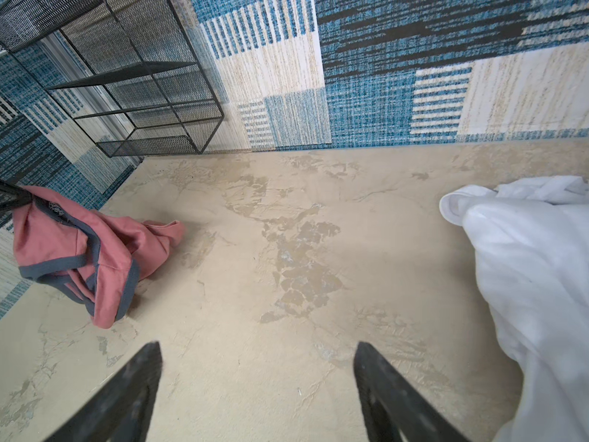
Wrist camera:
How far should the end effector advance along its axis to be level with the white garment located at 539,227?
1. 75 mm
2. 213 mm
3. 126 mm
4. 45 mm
3.
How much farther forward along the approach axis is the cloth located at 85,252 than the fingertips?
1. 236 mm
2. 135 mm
1.
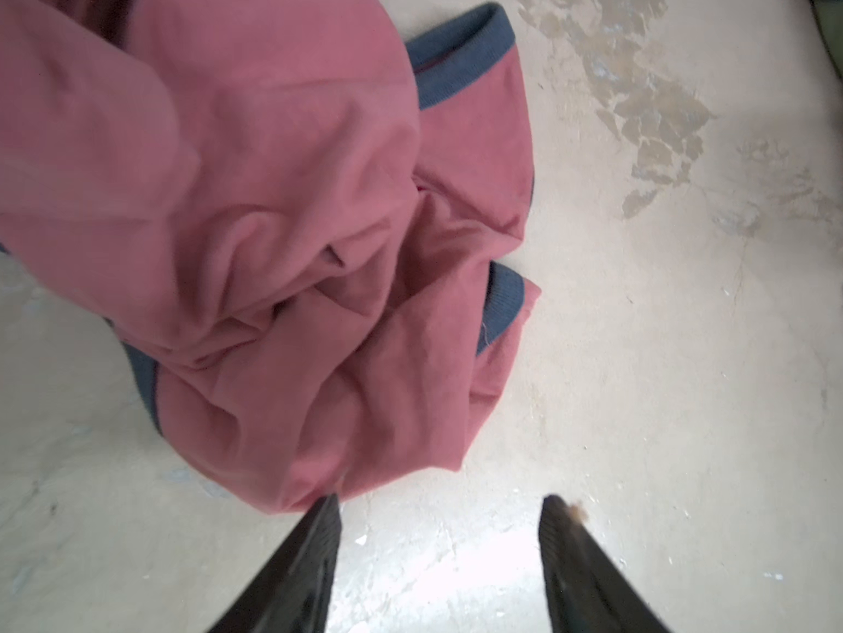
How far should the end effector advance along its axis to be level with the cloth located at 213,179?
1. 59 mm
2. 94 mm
1.
